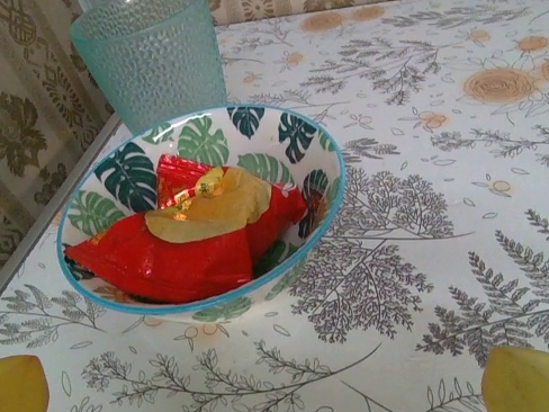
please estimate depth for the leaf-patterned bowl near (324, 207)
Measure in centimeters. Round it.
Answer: Maybe 17 centimeters.
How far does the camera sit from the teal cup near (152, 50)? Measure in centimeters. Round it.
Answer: Close to 21 centimeters.
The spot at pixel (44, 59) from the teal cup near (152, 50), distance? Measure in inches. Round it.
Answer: My estimate is 9 inches.
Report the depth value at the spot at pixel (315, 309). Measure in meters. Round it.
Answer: About 0.19 meters from the camera.
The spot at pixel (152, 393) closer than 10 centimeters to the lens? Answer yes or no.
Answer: no
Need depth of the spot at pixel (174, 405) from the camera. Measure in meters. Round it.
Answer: It's roughly 0.18 meters from the lens.
